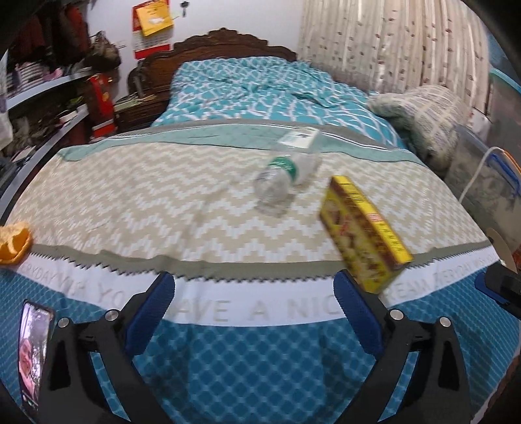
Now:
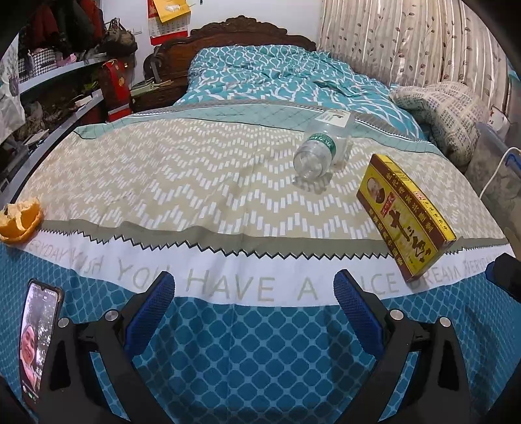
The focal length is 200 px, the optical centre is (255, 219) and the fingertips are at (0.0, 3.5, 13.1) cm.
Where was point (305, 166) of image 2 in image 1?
[265, 192]
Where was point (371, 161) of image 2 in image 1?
[330, 183]
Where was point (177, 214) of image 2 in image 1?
[147, 243]
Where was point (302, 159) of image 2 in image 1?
[262, 184]
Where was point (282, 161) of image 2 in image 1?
[246, 185]
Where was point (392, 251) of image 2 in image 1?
[349, 271]
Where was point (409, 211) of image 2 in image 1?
[363, 233]
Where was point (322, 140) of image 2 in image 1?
[282, 164]
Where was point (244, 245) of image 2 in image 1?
[203, 271]
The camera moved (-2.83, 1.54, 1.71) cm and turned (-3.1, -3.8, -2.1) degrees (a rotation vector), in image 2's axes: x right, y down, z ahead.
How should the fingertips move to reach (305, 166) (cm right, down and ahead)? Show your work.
Same point in image 1: (265, 192)
Lens distortion: too large to triangulate
Estimated depth ≈ 21.2 cm
Right of the camera ≈ 5.6 cm
Down from the camera ≈ -5.8 cm
Offset = (right, down, depth) - fingertips = (5.6, -5.8, 21.2) - (0.0, 3.5, 13.1) = (5.6, -9.3, 8.1) cm
Would the fingertips close on that exact spot? no
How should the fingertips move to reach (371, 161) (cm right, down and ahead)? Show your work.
Same point in image 1: (330, 183)
Lens distortion: too large to triangulate
Estimated depth ≈ 18.3 cm
Right of the camera ≈ 12.4 cm
Down from the camera ≈ -6.2 cm
Offset = (right, down, depth) - fingertips = (12.4, -6.2, 18.3) - (0.0, 3.5, 13.1) = (12.4, -9.7, 5.2) cm
Would the fingertips close on that exact spot? no
